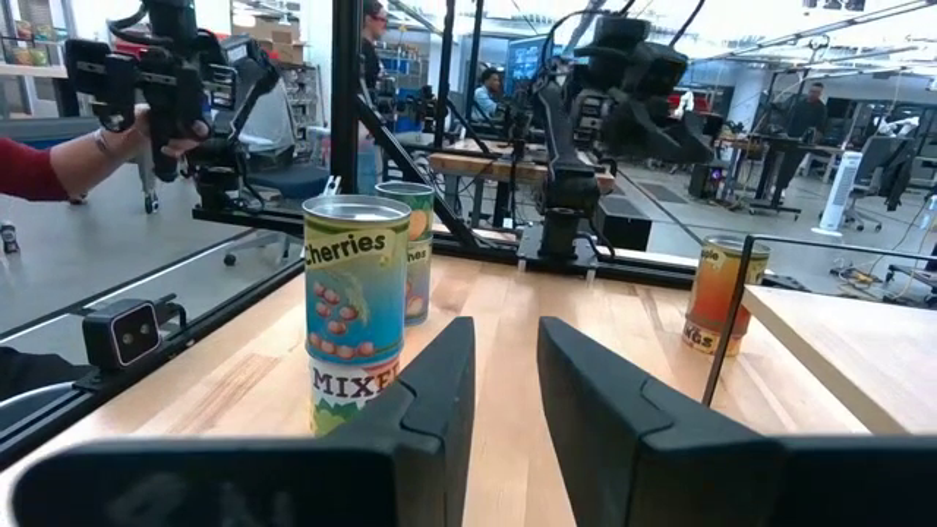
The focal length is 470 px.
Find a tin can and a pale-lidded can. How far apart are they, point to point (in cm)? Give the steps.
Tin can: pixel (721, 258), depth ~ 51.4 cm
Pale-lidded can: pixel (356, 224), depth ~ 27.3 cm
Difference across the image ~ 34.2 cm
Depth difference = 51.4 - 27.3 = 24.1 cm
Straight-line distance = sqrt(difference across the image**2 + depth difference**2) = sqrt(34.2**2 + 24.1**2) = 41.8 cm
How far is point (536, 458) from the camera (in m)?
0.36
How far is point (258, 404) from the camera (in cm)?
38.6
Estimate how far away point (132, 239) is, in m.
3.25
